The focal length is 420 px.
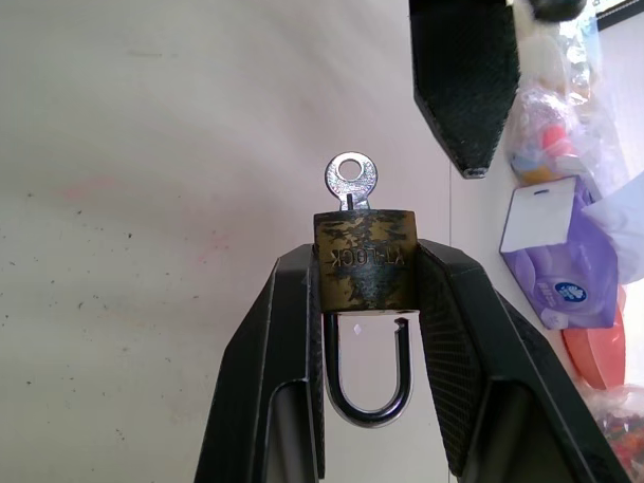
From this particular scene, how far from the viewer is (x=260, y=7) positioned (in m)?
0.211

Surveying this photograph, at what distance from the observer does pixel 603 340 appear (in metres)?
0.435

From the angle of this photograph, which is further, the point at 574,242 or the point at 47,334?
the point at 574,242

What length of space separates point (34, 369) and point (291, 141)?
0.144m

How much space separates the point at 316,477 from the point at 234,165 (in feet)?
0.465

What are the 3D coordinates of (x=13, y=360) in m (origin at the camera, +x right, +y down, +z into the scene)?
(-0.088, 0.034, 0.116)

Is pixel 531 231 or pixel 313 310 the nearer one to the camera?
pixel 313 310

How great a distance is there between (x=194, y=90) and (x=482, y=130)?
0.404 ft

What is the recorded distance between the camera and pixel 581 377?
427 millimetres

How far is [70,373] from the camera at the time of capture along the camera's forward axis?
0.413 ft

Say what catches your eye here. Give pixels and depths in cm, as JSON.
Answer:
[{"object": "brass padlock", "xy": [366, 273], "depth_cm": 9.3}, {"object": "small silvery key", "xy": [351, 181], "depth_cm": 11.1}]

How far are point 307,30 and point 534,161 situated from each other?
25.4 cm

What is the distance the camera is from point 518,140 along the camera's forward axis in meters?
0.390

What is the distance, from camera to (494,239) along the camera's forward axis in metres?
0.355

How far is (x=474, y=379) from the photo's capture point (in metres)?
0.061

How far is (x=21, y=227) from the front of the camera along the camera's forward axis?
0.123 metres

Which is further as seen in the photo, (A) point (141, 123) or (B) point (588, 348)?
(B) point (588, 348)

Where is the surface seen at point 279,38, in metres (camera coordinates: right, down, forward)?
(-0.022, -0.106, 0.217)
